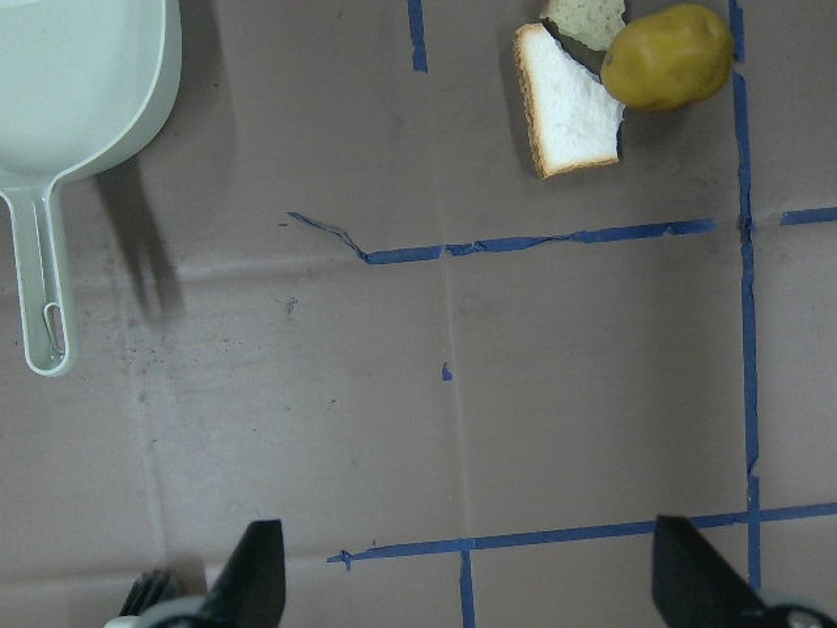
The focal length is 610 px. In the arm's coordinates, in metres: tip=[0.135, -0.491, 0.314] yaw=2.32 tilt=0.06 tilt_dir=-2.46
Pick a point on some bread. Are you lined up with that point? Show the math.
Bread: pixel (573, 118)
Where the gripper would land: (436, 366)
Gap right in the image ≈ 0.104 m
Gap up in the image ≈ 0.183 m
Image right, in the arm's axes = (cos(yaw), sin(yaw)) = (cos(2.32), sin(2.32)) = (-0.681, 0.732)
Image up, in the arm's axes = (-sin(yaw), cos(yaw)) = (-0.732, -0.681)
Move = gap right * image right + gap up * image up = 0.104 * (-0.681, 0.732) + 0.183 * (-0.732, -0.681) = (-0.205, -0.048) m
Goal = tip + move = (0.135, -0.491) + (-0.205, -0.048) = (-0.070, -0.539) m
Distance to move = sqrt((-0.205)^2 + (-0.048)^2) = 0.211 m
Lined up (within 0.02 m)? 0.211 >= 0.02, so no
